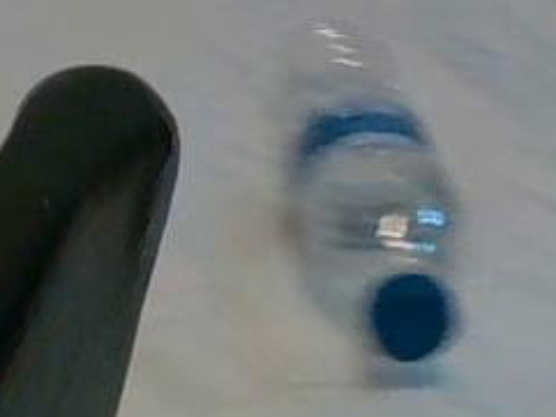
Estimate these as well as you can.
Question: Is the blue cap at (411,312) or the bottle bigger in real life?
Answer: the bottle

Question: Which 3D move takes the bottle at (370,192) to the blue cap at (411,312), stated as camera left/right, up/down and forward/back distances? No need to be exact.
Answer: right: 1 centimeter; down: 4 centimeters; back: 4 centimeters

